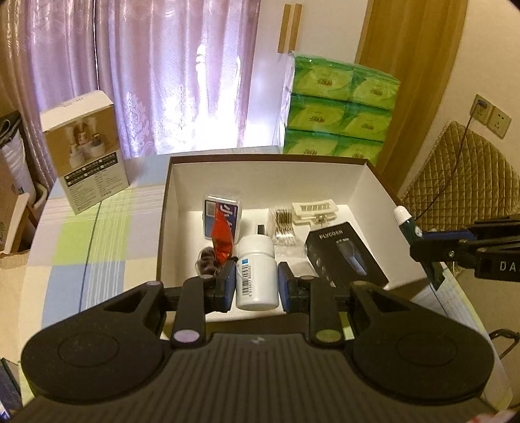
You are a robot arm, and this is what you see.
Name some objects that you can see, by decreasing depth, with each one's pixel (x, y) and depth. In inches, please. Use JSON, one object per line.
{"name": "purple curtain", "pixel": [176, 74], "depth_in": 43.3}
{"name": "green tissue pack", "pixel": [296, 142], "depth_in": 21.2}
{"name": "green tissue pack", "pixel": [348, 119], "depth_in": 19.9}
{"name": "green tissue pack", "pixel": [318, 76], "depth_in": 17.4}
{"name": "open white box", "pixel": [261, 183], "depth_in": 15.9}
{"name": "black Flycorn box", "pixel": [337, 253], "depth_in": 13.4}
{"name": "red foil packet", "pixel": [222, 237], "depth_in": 12.2}
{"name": "brown cardboard box", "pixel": [81, 132], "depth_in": 11.9}

